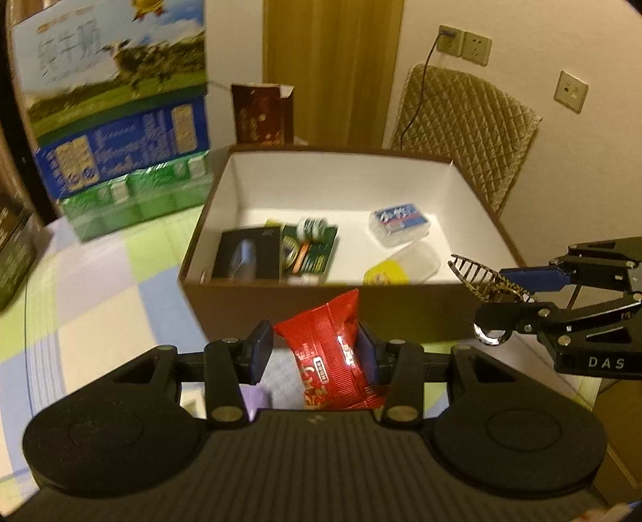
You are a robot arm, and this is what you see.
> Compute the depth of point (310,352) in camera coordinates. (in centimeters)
Around 14.1 cm
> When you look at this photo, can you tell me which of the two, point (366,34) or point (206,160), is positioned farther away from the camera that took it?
Point (366,34)
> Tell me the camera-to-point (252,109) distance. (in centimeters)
Around 49.0 cm
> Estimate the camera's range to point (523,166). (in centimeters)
Around 67.4 cm
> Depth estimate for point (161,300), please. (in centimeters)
Around 34.7 cm
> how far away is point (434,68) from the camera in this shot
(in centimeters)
Around 69.9 cm
